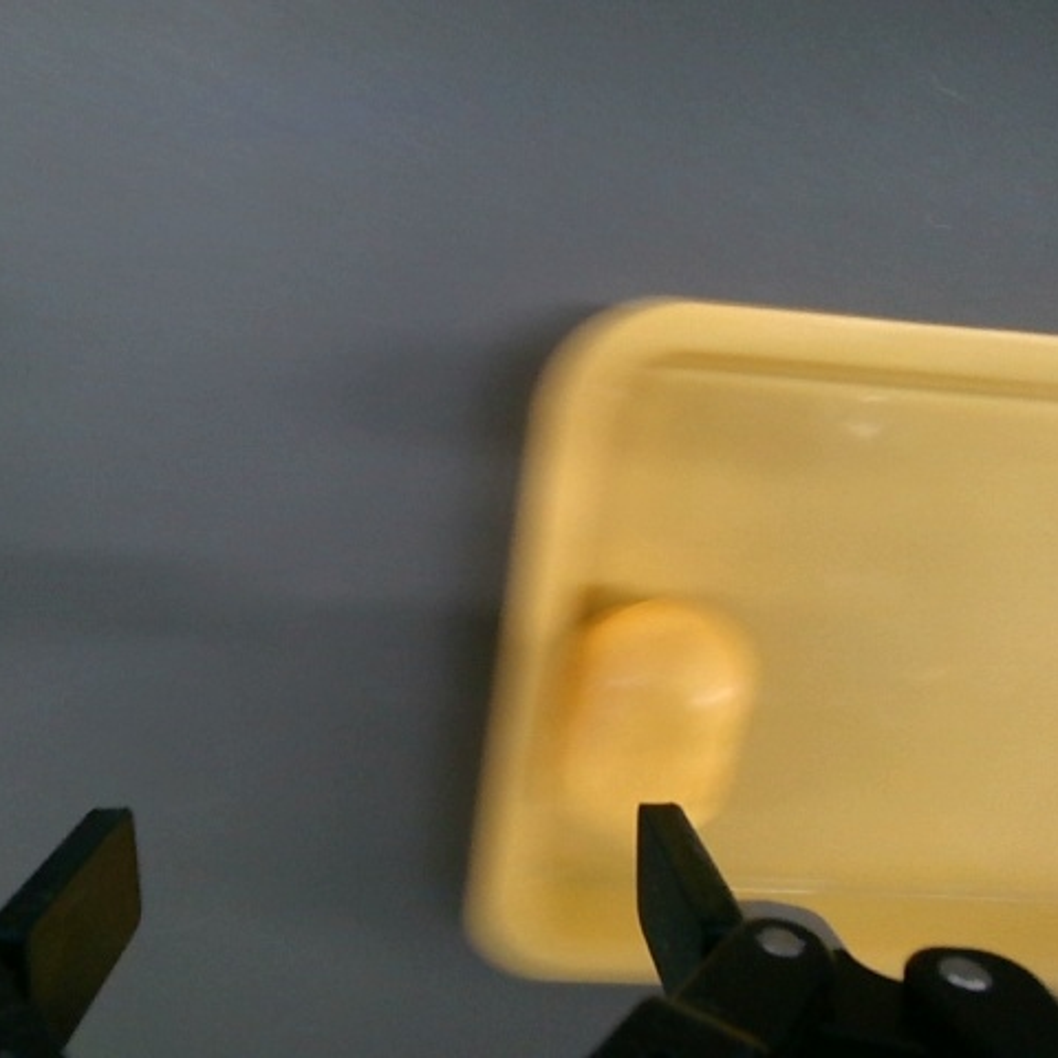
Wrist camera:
Exceeds 3.1 cm in width: the potato near 657,704?
yes

Estimate the real-world distance between the potato near 657,704 and the tray near 922,552. Measure in centimetres.
Just about 12.2 cm.

Where along the depth axis is the tray near 922,552, counting from the camera? Measure in centimetres.
Depth: 31.2 cm.

